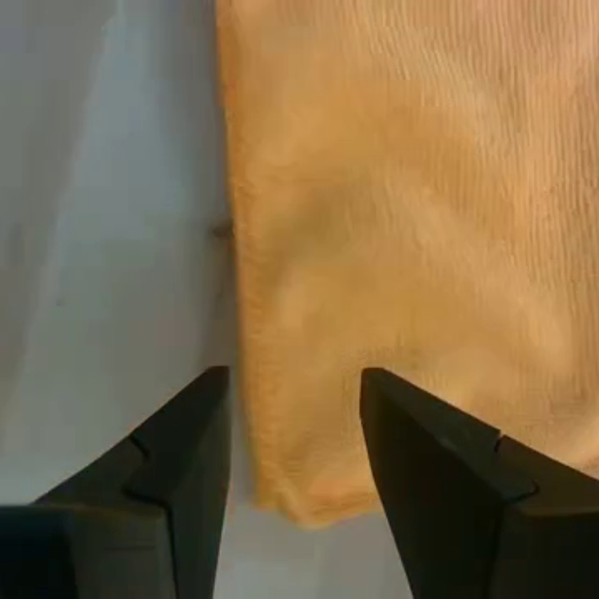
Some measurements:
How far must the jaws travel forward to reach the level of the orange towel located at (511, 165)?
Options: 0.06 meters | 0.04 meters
0.06 meters
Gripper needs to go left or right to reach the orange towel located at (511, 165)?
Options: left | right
right
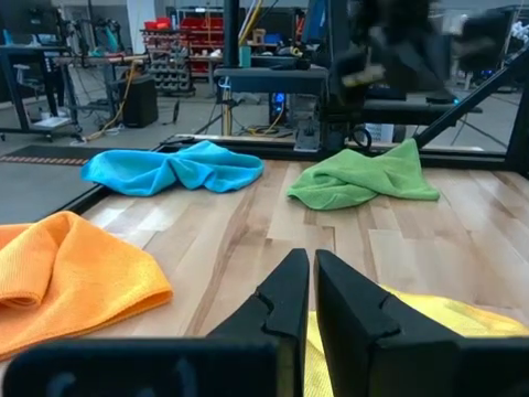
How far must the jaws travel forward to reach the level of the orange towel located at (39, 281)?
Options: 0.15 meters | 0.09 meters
0.15 meters
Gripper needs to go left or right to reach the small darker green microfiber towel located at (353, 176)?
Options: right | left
right
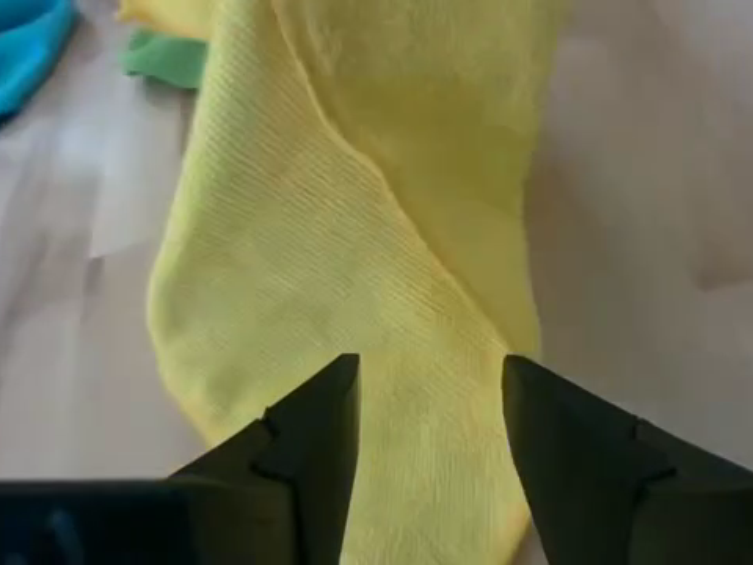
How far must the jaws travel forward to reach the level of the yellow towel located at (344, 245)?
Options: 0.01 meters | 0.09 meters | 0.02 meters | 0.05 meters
0.05 meters
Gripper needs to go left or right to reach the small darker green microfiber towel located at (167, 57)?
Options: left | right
left
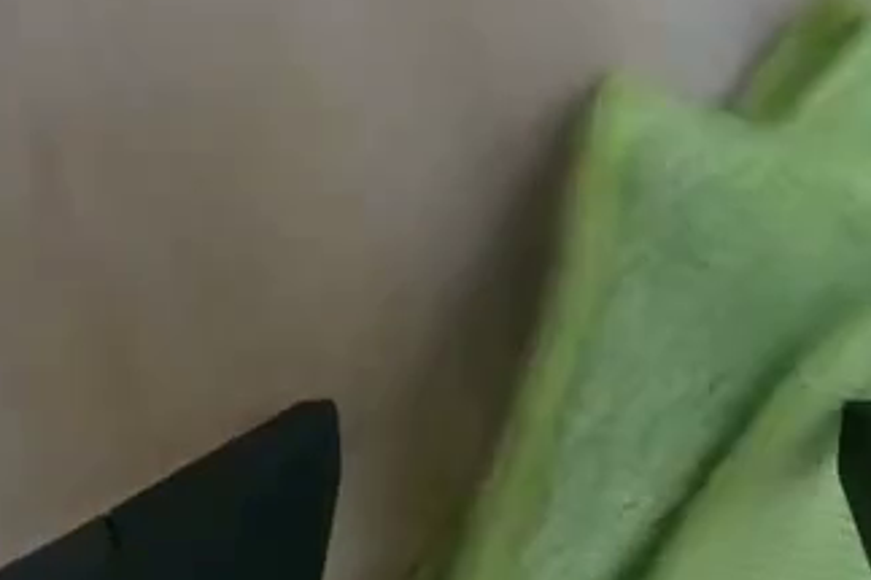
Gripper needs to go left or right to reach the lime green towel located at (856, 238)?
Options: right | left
right
